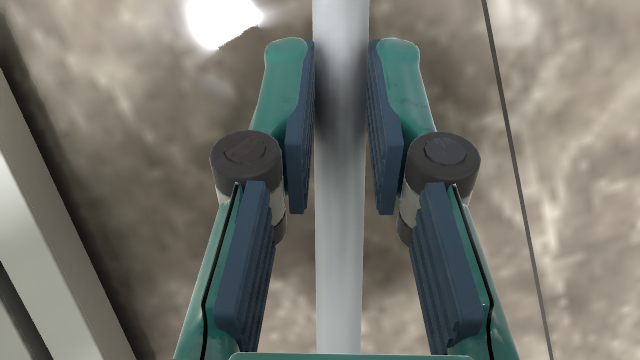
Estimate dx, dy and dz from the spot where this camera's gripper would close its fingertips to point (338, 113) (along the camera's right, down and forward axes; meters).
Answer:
(0.000, 0.001, 0.008)

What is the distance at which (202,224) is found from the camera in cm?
25.2

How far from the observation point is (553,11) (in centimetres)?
22.6

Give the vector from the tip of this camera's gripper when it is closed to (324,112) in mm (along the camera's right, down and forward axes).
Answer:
(-4, 0, 9)

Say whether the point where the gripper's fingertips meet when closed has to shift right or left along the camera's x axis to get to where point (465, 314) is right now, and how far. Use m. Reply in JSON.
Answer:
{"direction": "right", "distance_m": 0.017}

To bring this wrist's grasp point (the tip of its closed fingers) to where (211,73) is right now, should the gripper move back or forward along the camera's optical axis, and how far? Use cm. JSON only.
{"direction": "forward", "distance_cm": 9.2}

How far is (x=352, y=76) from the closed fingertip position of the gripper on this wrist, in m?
0.011

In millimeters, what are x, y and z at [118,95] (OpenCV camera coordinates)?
(-92, -39, 228)

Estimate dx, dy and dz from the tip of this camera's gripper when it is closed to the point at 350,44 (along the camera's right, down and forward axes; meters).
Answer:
(0.003, -0.017, 0.001)

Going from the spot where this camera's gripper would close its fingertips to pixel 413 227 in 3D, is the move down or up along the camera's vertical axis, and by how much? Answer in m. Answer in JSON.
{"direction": "down", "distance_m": 0.031}

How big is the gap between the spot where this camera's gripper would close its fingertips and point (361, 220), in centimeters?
4.1

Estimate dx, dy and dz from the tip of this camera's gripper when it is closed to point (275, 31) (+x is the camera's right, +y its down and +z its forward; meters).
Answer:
(-0.026, -0.046, 0.087)

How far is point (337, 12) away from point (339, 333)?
103 mm

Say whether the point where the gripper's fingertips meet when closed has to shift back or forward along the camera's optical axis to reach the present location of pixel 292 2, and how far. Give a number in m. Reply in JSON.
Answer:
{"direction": "forward", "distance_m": 0.084}

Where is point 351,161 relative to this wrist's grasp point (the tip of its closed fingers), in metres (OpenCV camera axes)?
(0.004, 0.014, 0.013)

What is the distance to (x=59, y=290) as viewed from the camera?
21.5 cm

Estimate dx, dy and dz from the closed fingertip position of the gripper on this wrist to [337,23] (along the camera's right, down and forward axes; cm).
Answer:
(-0.1, -2.2, -0.1)

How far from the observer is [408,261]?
0.874 feet
